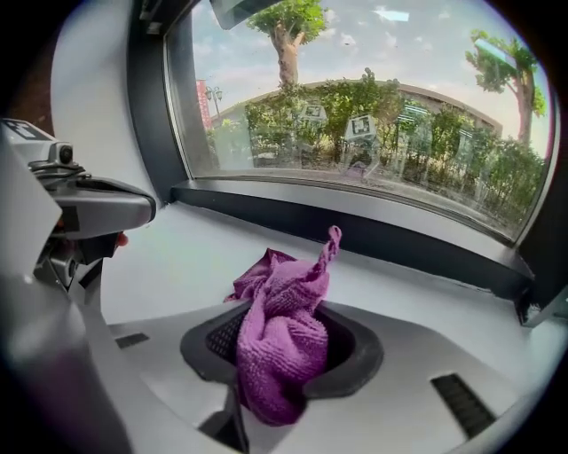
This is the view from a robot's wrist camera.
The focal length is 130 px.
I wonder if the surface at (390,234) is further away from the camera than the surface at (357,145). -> no
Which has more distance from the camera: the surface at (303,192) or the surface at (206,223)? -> surface at (206,223)
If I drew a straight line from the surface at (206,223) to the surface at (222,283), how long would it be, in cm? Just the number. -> 15.3
